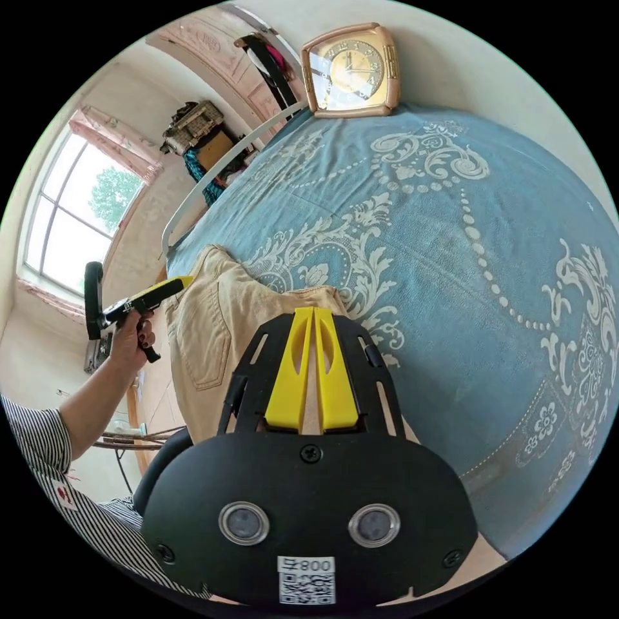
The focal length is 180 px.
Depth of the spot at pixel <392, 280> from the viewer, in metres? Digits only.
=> 0.208
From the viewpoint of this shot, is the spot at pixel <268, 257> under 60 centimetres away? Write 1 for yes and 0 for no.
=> 1
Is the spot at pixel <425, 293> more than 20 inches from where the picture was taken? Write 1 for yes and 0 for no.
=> 0
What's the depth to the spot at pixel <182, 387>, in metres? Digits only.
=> 0.294
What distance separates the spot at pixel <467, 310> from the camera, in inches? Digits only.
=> 6.1
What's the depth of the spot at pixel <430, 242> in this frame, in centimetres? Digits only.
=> 19.4
